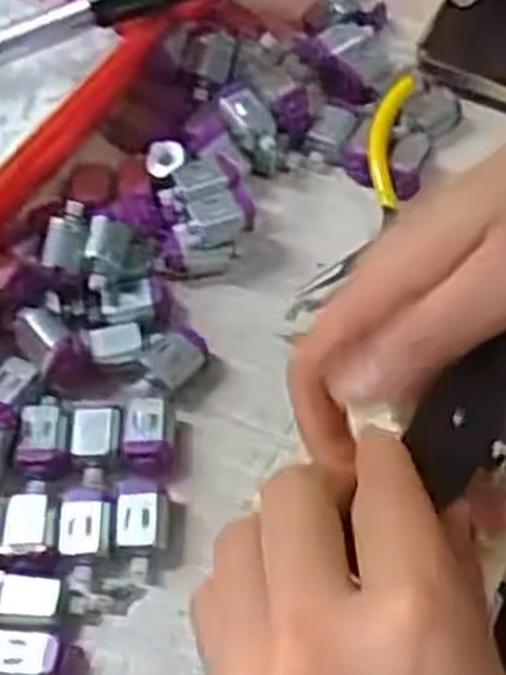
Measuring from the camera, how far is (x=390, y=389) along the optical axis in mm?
254

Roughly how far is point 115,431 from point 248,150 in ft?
0.491

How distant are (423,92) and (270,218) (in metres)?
0.098

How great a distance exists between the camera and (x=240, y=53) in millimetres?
453

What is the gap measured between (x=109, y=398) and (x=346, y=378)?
0.437ft

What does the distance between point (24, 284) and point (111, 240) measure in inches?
1.52

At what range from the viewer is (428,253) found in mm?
252

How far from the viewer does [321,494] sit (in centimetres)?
20.9

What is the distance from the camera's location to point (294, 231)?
1.399ft

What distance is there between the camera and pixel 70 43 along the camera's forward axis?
0.428m

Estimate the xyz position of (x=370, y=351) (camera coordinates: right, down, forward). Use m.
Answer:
(0.033, 0.004, 0.258)

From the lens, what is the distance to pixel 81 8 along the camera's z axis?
423 mm

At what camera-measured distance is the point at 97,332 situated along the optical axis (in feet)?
1.266

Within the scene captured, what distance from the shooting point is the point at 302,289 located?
0.404m

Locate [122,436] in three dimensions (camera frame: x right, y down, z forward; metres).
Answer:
(-0.049, 0.038, 0.355)

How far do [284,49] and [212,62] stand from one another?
1.40 inches

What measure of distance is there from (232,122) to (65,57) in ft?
0.246

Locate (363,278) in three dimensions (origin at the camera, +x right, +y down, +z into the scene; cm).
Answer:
(3.2, -1.6, 26.7)
